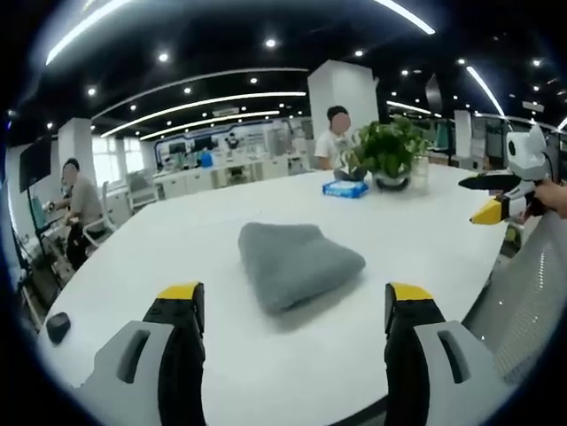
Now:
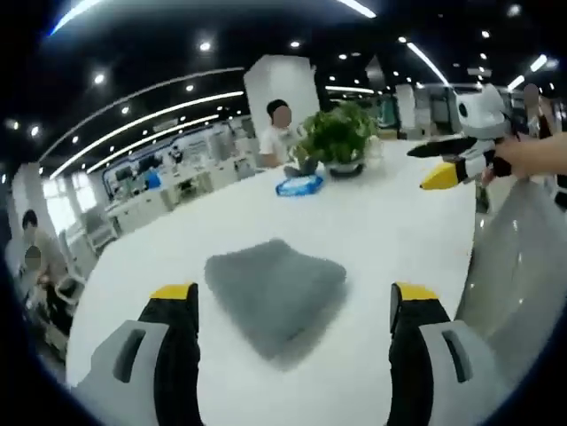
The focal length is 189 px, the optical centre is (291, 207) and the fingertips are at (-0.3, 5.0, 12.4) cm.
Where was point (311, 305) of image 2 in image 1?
[325, 281]
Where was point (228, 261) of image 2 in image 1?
[263, 229]
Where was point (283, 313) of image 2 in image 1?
[298, 280]
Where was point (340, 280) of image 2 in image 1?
[358, 268]
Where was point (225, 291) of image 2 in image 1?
[252, 252]
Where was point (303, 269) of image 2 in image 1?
[327, 251]
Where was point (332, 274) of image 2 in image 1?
[352, 261]
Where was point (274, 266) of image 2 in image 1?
[302, 243]
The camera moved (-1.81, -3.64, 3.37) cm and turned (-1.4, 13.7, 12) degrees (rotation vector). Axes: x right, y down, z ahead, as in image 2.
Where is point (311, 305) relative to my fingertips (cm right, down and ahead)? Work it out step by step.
Match in image 1: (325, 281)
Lens distortion: too large to triangulate
Depth ≈ 22.4 cm
Right of the camera ≈ 2.7 cm
Down from the camera ≈ 13.0 cm
Offset = (right, down, depth) - fingertips = (2.7, 13.0, 22.4) - (-0.3, 5.0, 12.4) = (3.0, 8.0, 10.0) cm
Would the fingertips close on that exact spot? no
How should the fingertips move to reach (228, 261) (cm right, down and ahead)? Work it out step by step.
Match in image 1: (263, 229)
Lens distortion: too large to triangulate
Depth ≈ 29.1 cm
Right of the camera ≈ -10.4 cm
Down from the camera ≈ 9.0 cm
Offset = (right, down, depth) - fingertips = (-10.4, 9.0, 29.1) - (-0.3, 5.0, 12.4) = (-10.1, 4.0, 16.7) cm
Would the fingertips close on that exact spot? no
